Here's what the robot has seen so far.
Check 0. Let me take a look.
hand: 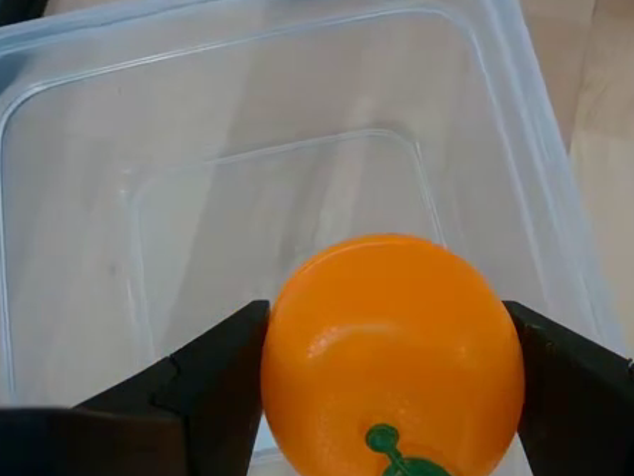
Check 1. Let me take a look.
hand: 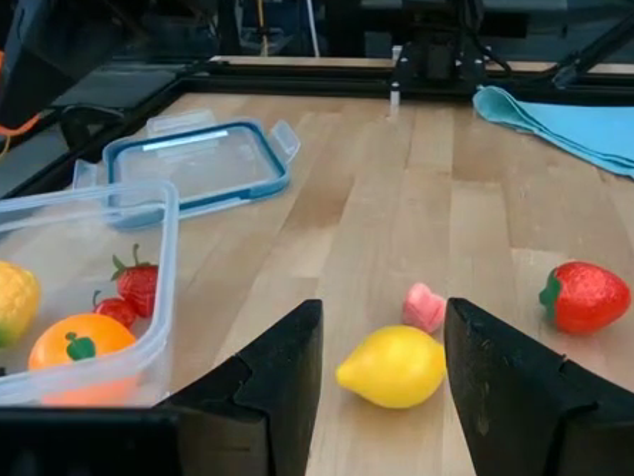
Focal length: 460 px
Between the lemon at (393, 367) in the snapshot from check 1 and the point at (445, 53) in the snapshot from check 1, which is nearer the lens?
The lemon at (393, 367) in the snapshot from check 1 is the nearer one.

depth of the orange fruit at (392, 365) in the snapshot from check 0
The depth is 77 mm.

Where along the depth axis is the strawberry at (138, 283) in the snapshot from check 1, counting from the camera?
It's roughly 313 mm from the lens.

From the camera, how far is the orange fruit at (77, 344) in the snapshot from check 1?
Depth: 240 mm.

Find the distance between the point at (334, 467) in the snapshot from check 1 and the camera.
I'd say 229 mm.

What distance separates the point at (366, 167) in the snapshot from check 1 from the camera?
The camera is 472 mm from the point at (366, 167) in the snapshot from check 1.

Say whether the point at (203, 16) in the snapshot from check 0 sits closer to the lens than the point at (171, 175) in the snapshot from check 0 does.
yes

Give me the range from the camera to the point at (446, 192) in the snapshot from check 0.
The camera is 185 mm from the point at (446, 192) in the snapshot from check 0.

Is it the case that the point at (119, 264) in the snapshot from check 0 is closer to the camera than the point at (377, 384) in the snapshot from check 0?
no

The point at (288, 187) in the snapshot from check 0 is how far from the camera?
The depth is 191 mm.

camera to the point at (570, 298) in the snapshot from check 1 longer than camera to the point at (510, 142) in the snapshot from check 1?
no

